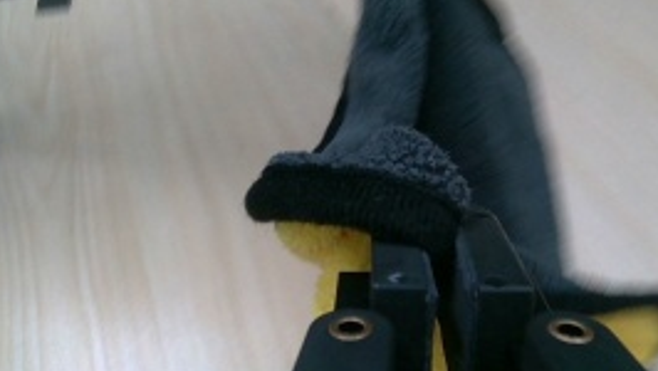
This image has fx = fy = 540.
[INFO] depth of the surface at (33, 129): 31.3 centimeters
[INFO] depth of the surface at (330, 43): 35.5 centimeters
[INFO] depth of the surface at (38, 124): 31.6 centimeters
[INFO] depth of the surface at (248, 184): 27.7 centimeters
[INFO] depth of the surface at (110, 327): 22.7 centimeters
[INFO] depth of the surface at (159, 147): 29.9 centimeters
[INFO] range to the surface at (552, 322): 6.9 centimeters
